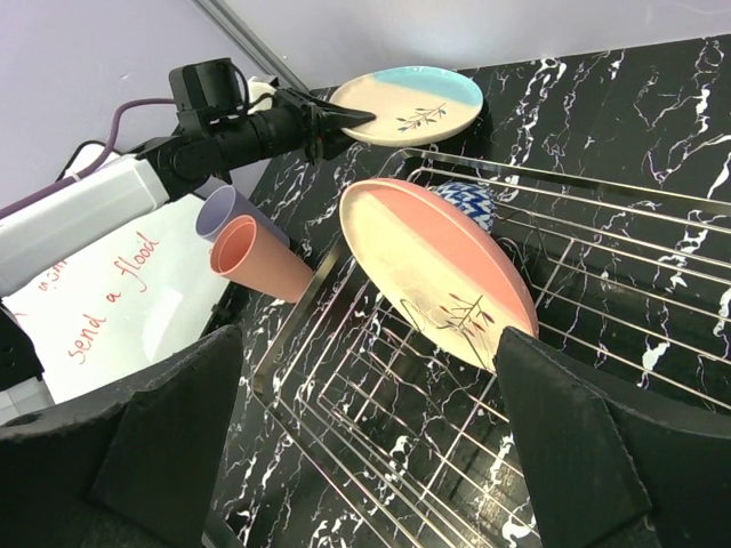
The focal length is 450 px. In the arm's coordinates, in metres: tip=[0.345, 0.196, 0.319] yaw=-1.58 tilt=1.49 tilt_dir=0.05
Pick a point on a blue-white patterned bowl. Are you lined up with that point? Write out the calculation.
Blue-white patterned bowl: pixel (473, 199)
Going straight down, the gripper lands at: (580, 477)
Offset right in the picture ~ -0.013 m
Offset up in the picture ~ 0.226 m
Picture right, in the arm's axes = (cos(yaw), sin(yaw)) = (cos(-1.58), sin(-1.58)) = (-0.009, -1.000)
Picture up, in the arm's axes = (-sin(yaw), cos(yaw)) = (1.000, -0.009)
Move = offset right * picture right + offset up * picture up = -0.013 * (-0.009, -1.000) + 0.226 * (1.000, -0.009) = (0.226, 0.011) m
Target = tip + move = (0.345, 0.196) + (0.226, 0.011) = (0.571, 0.207) m
Distance to move = sqrt(0.226**2 + 0.011**2) = 0.226 m
Lined up (within 0.02 m)? 0.226 >= 0.02, so no
